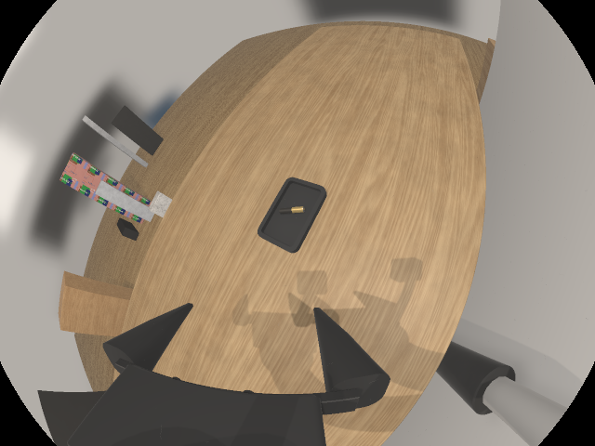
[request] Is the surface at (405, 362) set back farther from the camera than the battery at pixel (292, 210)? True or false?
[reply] false
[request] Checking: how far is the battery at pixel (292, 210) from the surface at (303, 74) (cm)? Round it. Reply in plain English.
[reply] It's about 50 centimeters.
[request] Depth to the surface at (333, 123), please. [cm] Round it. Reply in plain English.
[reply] Looks like 42 centimeters.
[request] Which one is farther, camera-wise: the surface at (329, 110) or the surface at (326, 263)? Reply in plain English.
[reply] The surface at (329, 110) is the more distant one.
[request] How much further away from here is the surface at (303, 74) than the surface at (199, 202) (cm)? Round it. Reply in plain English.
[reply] Something like 8 centimeters.
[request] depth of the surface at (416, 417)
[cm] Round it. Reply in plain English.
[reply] The surface at (416, 417) sits about 33 centimeters away.
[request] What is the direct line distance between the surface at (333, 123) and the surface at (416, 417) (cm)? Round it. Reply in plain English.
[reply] approx 85 centimeters
